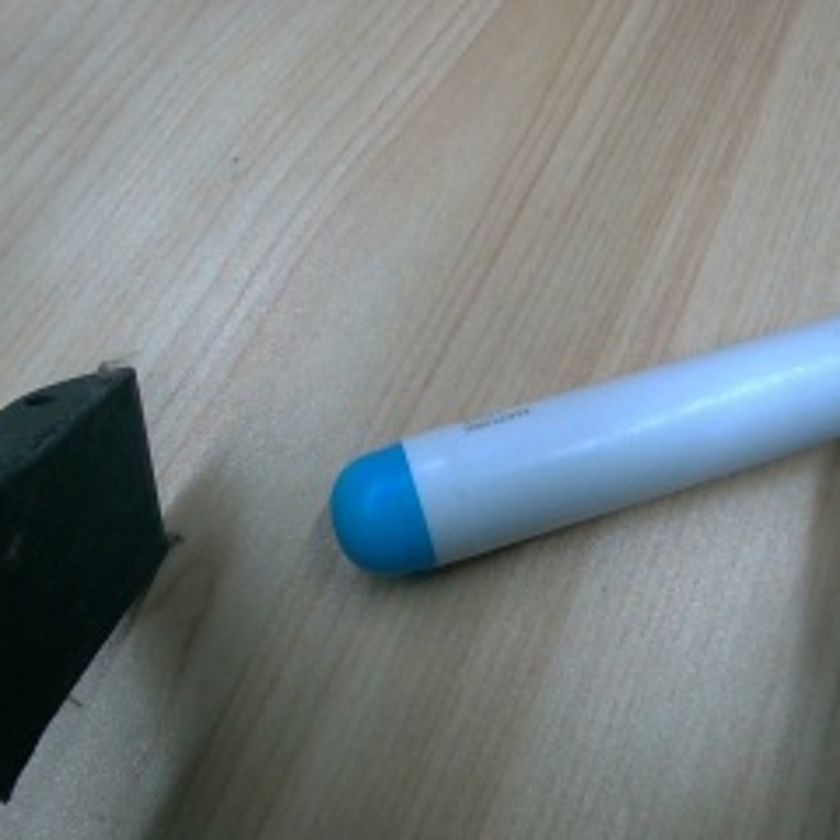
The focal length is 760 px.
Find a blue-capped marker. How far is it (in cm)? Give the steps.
Position in the image: (554, 463)
Edges: (764, 339), (797, 446)
Size in the image = sqrt((797 - 764)^2 + (446 - 339)^2) = 112 px
True size: about 1.3 cm
Depth = focal length * true size / size in the image = 760 * 1.3 / 112 = 8.8 cm
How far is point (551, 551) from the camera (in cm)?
9.5
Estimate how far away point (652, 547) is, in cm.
9.5
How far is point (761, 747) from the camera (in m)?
0.09
